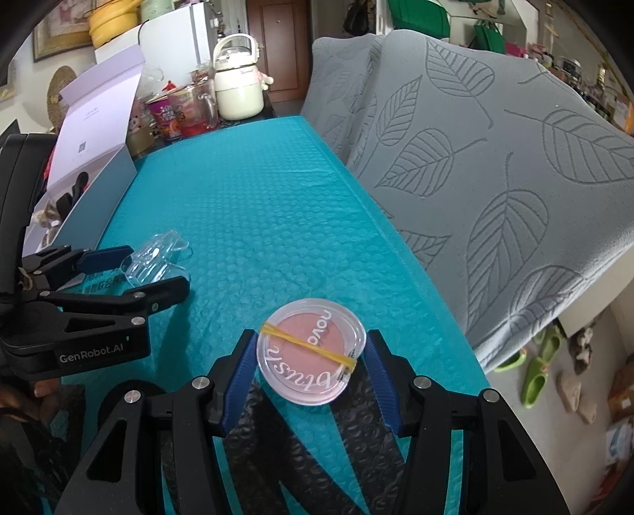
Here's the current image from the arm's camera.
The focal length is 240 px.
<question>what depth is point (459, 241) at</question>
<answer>It's 24.0 cm away.</answer>
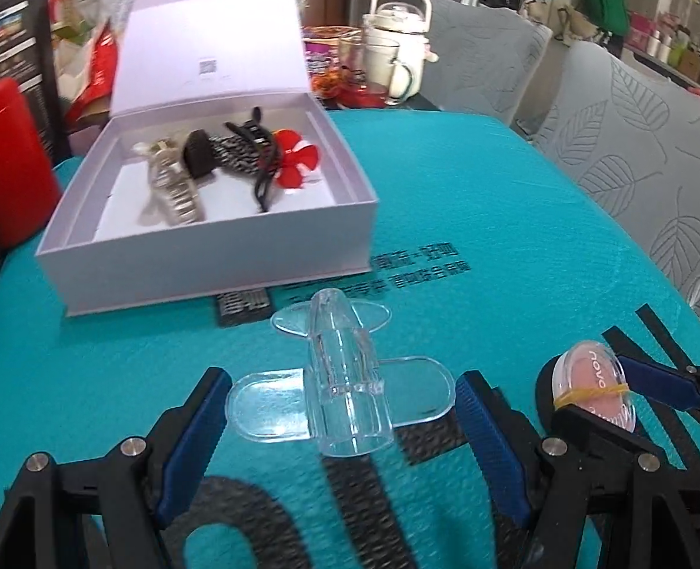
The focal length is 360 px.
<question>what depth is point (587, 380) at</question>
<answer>It's 13.4 cm away.</answer>
